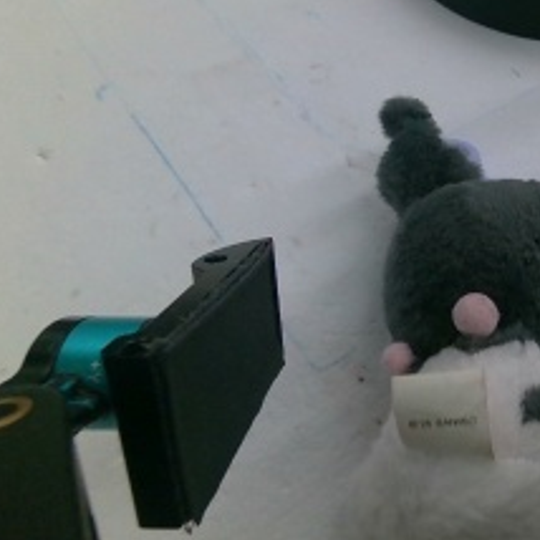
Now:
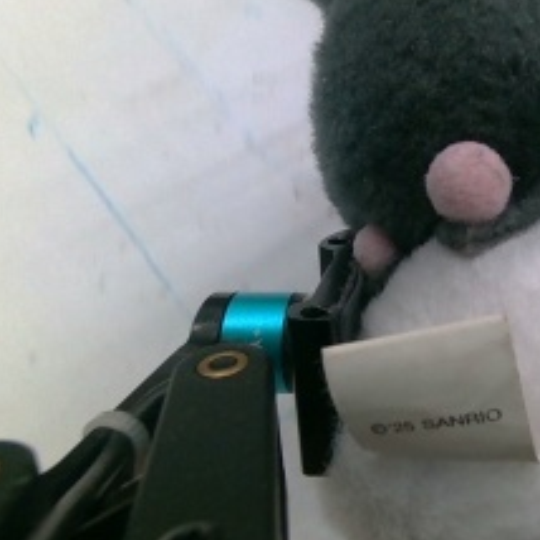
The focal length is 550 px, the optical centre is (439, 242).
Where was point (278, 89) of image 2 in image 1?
[334, 75]
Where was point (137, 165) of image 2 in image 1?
[197, 129]
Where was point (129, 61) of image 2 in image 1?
[197, 46]
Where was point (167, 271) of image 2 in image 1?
[219, 221]
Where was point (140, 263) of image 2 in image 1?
[192, 213]
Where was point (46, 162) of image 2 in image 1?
[110, 122]
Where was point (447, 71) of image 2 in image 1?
moved
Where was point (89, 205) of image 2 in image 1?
[147, 160]
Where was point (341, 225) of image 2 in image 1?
hidden
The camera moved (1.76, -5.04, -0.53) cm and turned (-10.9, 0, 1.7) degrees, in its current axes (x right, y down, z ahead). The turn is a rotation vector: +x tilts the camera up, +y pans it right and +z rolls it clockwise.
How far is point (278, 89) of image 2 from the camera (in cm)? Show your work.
In image 1: (334, 75)
Lens distortion: small
Without the rotation = (334, 75) rotated by (10.9, 0, -1.7) degrees = (319, -44)
Shift in y = -44 − 89 = -133 px
Pixels from centre = -44 − 242 = -286 px
Depth = (focal length × move down − pixels from centre × move ahead) / shift = (550 × (-5.04) − (-286) × (-0.53)) / (-133) = (-2772 − 151.58) / (-133) = -2923.58 / (-133) = 22.0 cm
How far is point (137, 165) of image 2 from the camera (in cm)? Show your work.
In image 1: (197, 129)
Lens distortion: small
Without the rotation = (197, 129) rotated by (10.9, 0, -1.7) degrees = (178, 22)
Shift in y = 22 − 165 = -143 px
Pixels from centre = 22 − 242 = -220 px
Depth = (focal length × move down − pixels from centre × move ahead) / shift = (550 × (-5.04) − (-220) × (-0.53)) / (-143) = (-2772 − 116.6) / (-143) = -2888.6 / (-143) = 20.2 cm
